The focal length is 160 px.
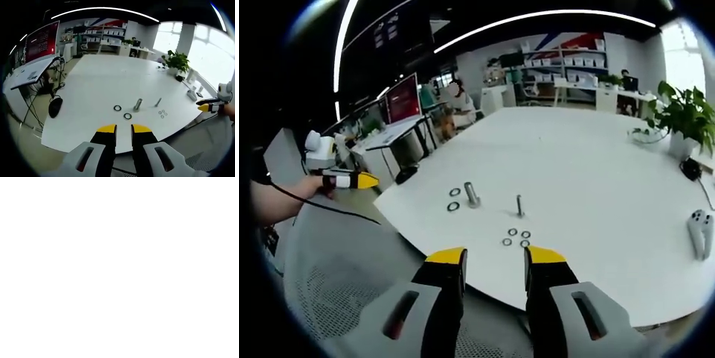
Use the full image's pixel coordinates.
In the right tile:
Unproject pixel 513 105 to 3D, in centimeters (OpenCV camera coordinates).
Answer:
(66.1, -193.3, 376.7)

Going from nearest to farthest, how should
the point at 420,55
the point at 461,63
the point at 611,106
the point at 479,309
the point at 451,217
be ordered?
1. the point at 479,309
2. the point at 451,217
3. the point at 611,106
4. the point at 420,55
5. the point at 461,63

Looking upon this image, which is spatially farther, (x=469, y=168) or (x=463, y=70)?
(x=463, y=70)

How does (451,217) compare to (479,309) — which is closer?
(479,309)

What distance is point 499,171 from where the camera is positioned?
0.501m

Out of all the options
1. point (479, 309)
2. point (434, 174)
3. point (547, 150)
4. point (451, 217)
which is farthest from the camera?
point (434, 174)

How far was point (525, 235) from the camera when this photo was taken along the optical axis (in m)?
0.298

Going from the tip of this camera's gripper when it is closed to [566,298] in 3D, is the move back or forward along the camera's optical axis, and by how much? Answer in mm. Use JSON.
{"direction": "back", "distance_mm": 82}

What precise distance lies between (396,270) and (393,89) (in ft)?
3.190

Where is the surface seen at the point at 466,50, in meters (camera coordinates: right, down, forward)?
(-0.794, -4.578, 4.203)

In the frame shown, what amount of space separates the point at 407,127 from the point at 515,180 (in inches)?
23.56

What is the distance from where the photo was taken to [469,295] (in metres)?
0.219

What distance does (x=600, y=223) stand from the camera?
0.862ft

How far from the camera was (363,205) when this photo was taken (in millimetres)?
1865

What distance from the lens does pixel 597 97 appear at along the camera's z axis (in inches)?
77.06

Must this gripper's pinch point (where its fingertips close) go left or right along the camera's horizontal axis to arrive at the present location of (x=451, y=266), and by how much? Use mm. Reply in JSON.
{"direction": "left", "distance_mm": 33}

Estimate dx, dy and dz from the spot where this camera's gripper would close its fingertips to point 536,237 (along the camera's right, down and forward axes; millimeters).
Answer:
(83, 58, 159)

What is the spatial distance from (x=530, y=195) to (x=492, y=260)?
0.618ft

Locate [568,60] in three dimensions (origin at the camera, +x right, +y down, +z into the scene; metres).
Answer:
(2.485, -3.674, 3.362)

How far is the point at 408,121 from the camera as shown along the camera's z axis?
0.772m

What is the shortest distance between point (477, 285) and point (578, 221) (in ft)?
0.779

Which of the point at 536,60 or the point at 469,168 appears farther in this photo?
the point at 536,60

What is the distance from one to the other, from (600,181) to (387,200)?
0.724 m

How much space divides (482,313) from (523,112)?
1.108 metres

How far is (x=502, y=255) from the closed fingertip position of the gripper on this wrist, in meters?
0.171

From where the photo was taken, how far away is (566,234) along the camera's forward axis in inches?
10.71

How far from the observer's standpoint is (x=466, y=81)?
184.72 inches
